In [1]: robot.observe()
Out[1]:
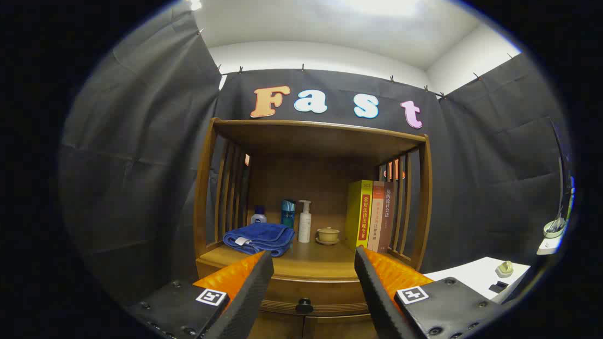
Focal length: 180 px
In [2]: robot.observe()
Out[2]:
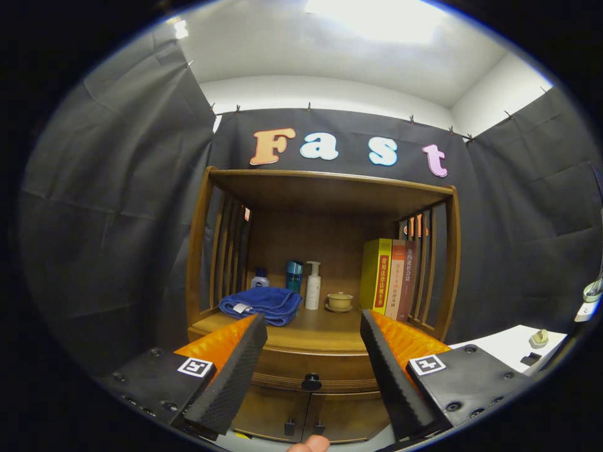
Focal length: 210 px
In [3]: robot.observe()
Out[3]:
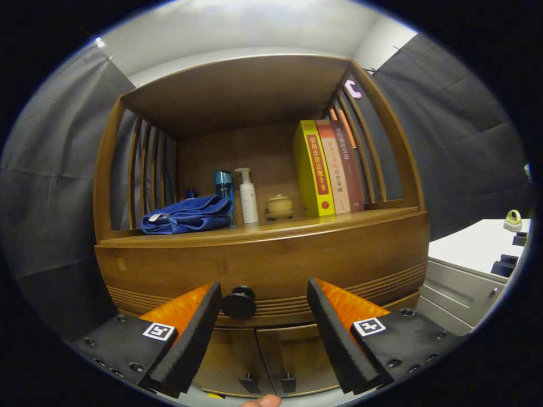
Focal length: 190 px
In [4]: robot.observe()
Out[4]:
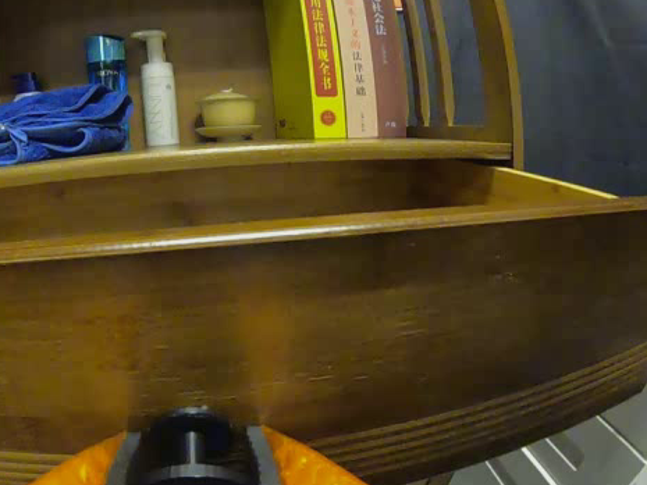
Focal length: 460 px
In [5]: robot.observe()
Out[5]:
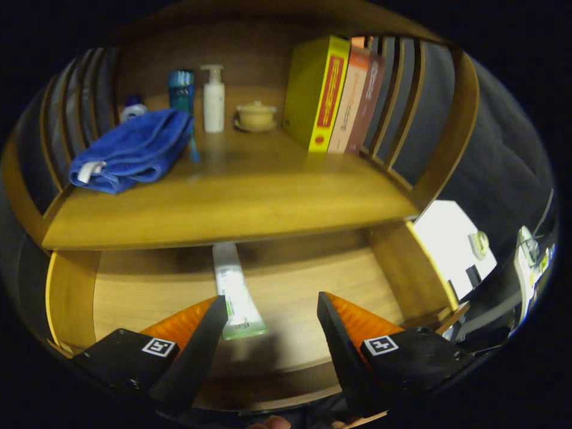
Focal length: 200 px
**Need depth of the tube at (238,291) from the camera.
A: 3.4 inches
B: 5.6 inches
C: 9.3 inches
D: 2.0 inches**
C: 9.3 inches

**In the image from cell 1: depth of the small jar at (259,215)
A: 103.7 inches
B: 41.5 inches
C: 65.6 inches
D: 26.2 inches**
D: 26.2 inches

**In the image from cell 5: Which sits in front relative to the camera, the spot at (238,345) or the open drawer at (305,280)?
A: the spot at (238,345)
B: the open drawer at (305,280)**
A: the spot at (238,345)

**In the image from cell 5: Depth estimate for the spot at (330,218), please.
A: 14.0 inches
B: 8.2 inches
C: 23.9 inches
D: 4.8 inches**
B: 8.2 inches

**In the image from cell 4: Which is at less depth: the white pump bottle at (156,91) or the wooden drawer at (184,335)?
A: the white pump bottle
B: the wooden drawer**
B: the wooden drawer

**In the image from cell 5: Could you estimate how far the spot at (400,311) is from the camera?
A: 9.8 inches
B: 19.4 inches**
A: 9.8 inches

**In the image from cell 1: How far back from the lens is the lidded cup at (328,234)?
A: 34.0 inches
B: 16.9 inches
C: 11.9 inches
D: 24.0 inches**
D: 24.0 inches

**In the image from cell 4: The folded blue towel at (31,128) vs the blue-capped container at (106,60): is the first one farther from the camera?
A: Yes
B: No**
B: No

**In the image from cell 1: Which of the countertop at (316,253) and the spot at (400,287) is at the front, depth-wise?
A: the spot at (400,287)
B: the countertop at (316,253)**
A: the spot at (400,287)

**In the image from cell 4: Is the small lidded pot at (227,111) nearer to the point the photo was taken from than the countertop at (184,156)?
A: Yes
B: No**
B: No

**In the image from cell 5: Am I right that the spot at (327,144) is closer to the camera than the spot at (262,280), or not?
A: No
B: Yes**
A: No

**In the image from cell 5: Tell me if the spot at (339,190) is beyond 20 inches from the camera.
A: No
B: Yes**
A: No

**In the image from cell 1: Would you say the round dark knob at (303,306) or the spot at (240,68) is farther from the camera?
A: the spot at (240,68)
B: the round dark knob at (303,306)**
A: the spot at (240,68)

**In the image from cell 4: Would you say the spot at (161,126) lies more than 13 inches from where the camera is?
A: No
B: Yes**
B: Yes

